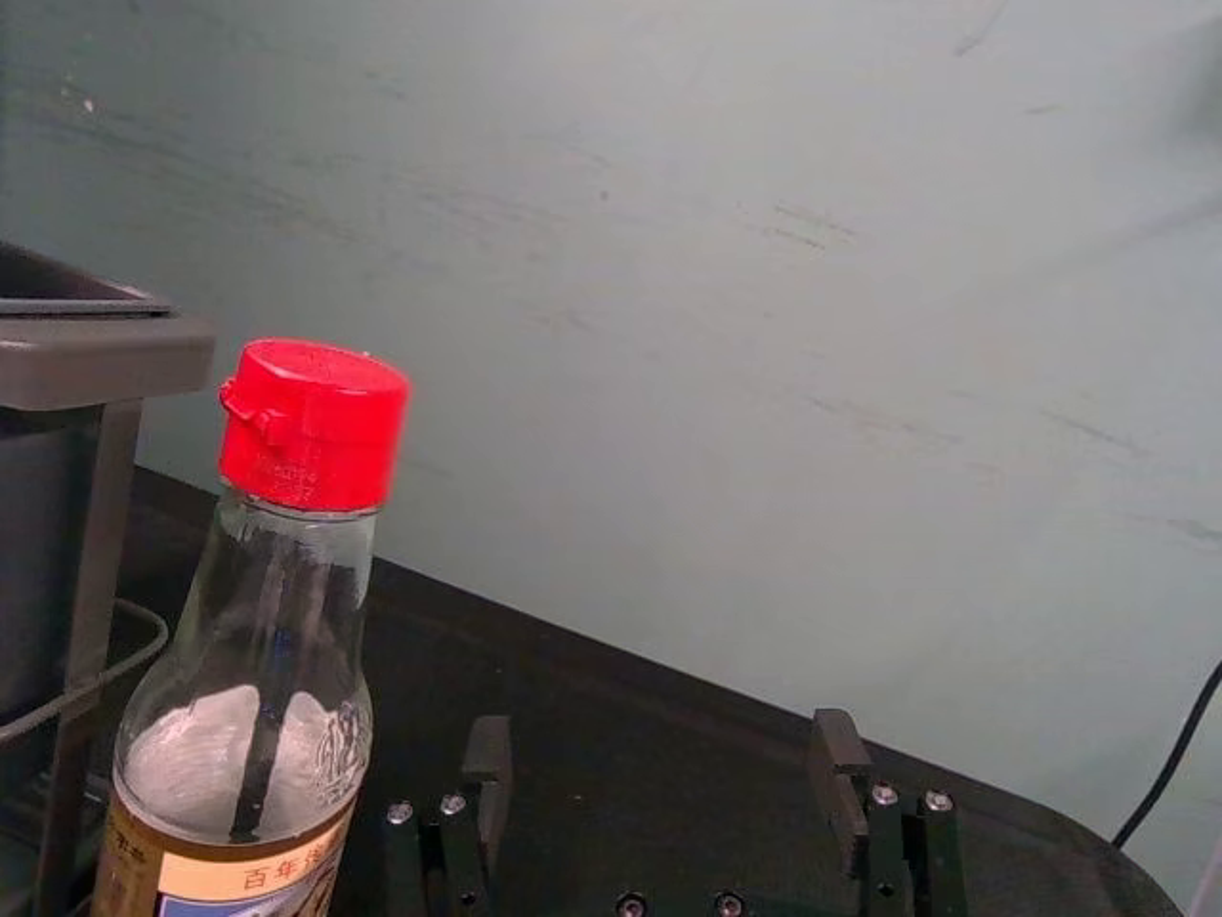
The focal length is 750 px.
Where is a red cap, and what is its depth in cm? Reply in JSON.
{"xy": [316, 409], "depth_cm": 11.8}
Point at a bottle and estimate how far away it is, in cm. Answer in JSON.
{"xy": [243, 740], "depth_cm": 13.2}
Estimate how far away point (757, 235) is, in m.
0.653
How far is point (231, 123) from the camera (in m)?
0.696
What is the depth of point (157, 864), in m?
0.134
